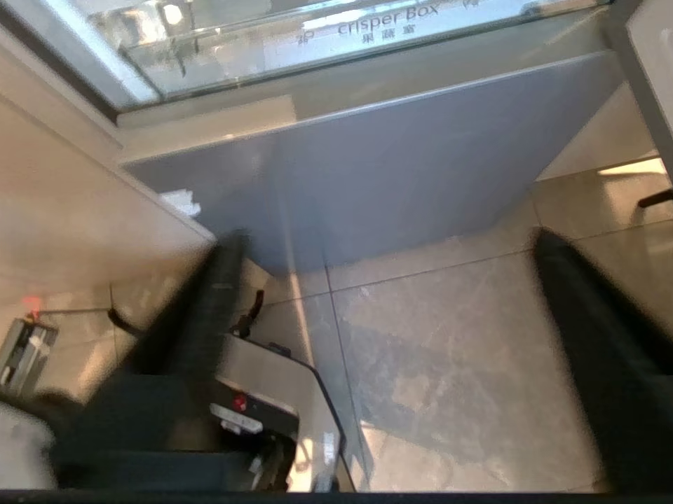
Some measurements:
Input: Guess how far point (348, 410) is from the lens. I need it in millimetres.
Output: 1191 millimetres.
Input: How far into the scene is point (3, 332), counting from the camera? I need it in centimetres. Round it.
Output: 132 centimetres.
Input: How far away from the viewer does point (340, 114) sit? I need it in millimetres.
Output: 488 millimetres.
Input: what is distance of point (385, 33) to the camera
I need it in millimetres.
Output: 467 millimetres.
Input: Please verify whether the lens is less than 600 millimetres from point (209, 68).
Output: Yes.
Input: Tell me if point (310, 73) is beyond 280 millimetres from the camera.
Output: Yes.
